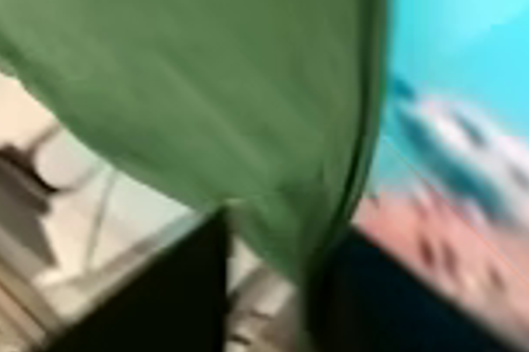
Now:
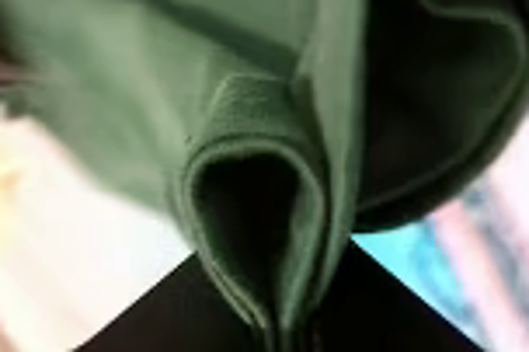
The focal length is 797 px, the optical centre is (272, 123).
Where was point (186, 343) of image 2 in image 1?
on the gripper
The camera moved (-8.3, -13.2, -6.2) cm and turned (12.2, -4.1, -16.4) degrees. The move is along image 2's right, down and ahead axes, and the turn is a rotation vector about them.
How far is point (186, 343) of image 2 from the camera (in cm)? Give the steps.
Match in image 1: it moves with the camera, so can't triangulate
Depth by eye ~ 12.9 cm
